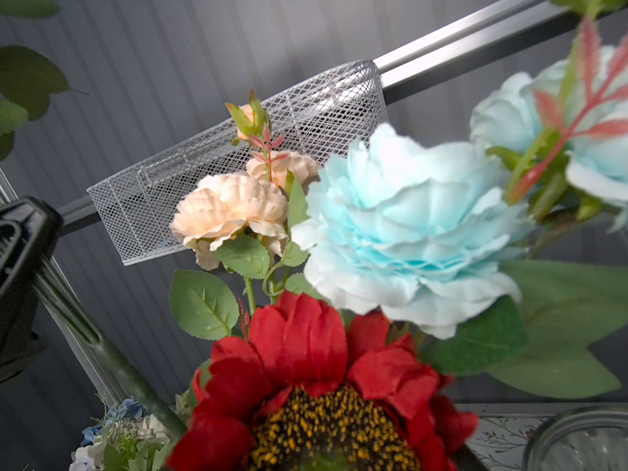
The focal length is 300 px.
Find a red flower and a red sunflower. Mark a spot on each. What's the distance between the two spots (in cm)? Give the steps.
Red flower: at (301, 352), depth ≈ 9.1 cm
Red sunflower: at (321, 440), depth ≈ 8.1 cm
Offset in the image plane ≈ 2.1 cm
Depth offset = 9.1 - 8.1 = 1.0 cm
Distance = √(offset in the image plane² + depth offset²) = √(2.1² + 1.0²) = 2.3 cm
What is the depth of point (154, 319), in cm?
65.7
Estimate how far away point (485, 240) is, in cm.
7.9
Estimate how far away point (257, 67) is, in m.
0.388
